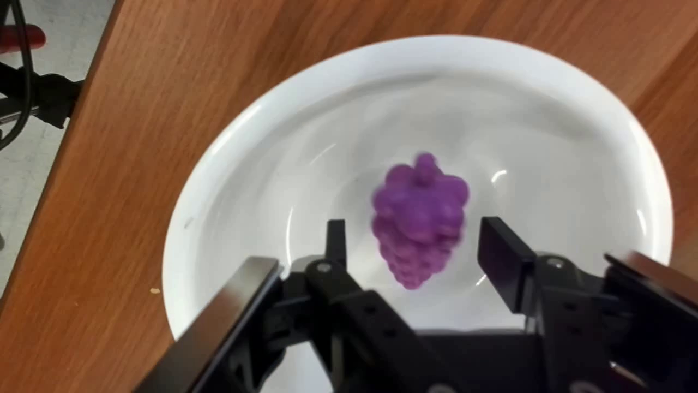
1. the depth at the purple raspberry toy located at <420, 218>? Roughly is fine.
That's 0.16 metres.
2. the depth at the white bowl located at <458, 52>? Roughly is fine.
That's 0.14 metres.
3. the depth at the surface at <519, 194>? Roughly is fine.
That's 0.22 metres.
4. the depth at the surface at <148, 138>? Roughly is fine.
That's 0.21 metres.
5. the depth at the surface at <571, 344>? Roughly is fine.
That's 0.08 metres.
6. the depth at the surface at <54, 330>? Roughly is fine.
That's 0.26 metres.
